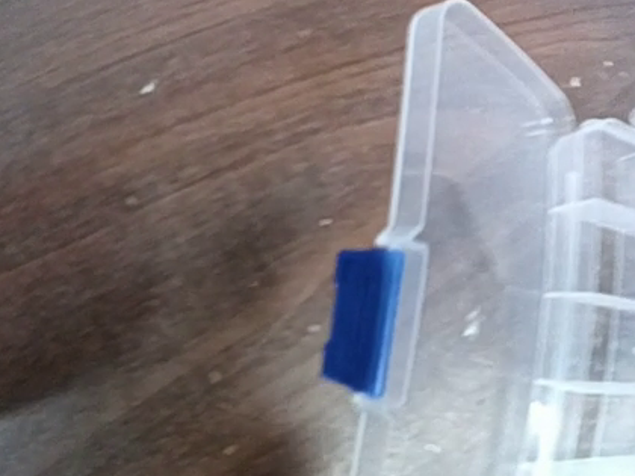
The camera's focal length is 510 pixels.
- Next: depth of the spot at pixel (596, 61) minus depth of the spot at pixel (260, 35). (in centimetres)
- 2.9 centimetres
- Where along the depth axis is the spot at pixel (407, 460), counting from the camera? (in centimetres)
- 12.2 centimetres
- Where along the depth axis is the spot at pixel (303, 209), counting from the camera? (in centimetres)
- 12.2 centimetres
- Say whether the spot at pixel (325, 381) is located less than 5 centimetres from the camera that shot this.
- No
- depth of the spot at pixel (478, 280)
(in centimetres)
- 13.2 centimetres
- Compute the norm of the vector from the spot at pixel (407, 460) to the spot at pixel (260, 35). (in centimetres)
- 11.6 centimetres
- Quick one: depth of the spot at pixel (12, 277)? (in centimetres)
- 10.3 centimetres
